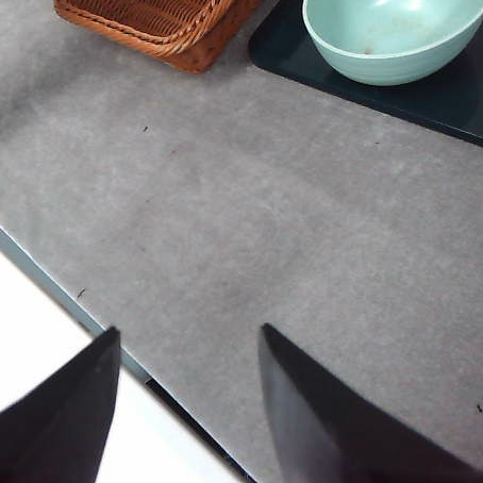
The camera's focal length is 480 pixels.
The teal bowl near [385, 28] is located 35.0 centimeters from the end effector's fingertips.
Projected onto the approach axis, the distance from the fingertips to the wicker basket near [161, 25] comes to 41.3 centimeters.
The side of the gripper that the wicker basket is on is the left.
In the gripper frame, the vertical correction needed to align with the wicker basket is 8.6 centimeters up.
